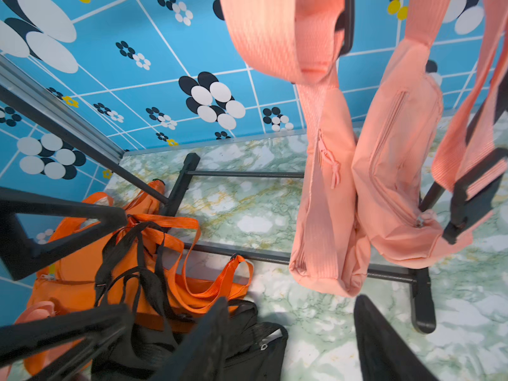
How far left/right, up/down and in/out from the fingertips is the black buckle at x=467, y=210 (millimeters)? Right by 127 millimetres, up by 6 millimetres and forward by 66 millimetres
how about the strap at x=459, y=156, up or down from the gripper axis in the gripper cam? Up
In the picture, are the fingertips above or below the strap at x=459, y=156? Below
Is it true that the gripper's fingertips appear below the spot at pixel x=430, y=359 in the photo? No
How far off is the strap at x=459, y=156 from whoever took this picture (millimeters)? 146 millimetres
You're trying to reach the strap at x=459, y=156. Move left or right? Right
